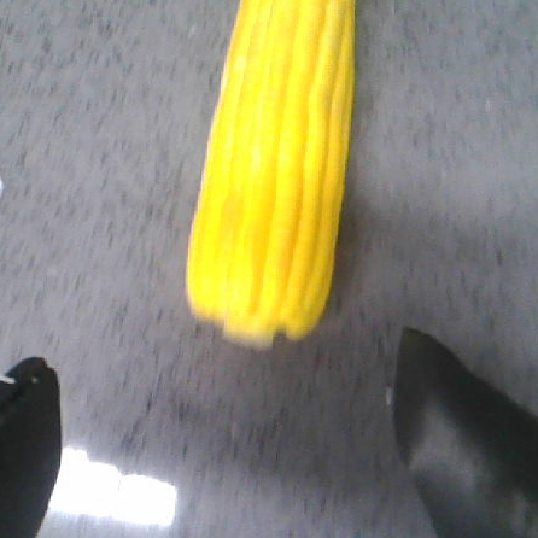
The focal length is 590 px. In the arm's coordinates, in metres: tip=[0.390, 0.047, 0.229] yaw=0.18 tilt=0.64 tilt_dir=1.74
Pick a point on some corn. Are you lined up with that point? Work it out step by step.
Corn: at (280, 152)
Going straight down, the gripper lands at: (233, 400)
Gap right in the picture: about 0.018 m
Gap up in the picture: about 0.081 m
Picture right, in the arm's axes = (cos(yaw), sin(yaw)) = (cos(0.18), sin(0.18)) = (0.984, 0.179)
Picture up, in the arm's axes = (-sin(yaw), cos(yaw)) = (-0.179, 0.984)
Move = gap right * picture right + gap up * picture up = 0.018 * (0.984, 0.179) + 0.081 * (-0.179, 0.984) = (0.003, 0.083) m
New position = tip + move = (0.390, 0.047) + (0.003, 0.083) = (0.393, 0.130) m
Distance to move = sqrt(0.003^2 + 0.083^2) = 0.083 m
Lined up (within 0.02 m)? 0.083 >= 0.02, so no
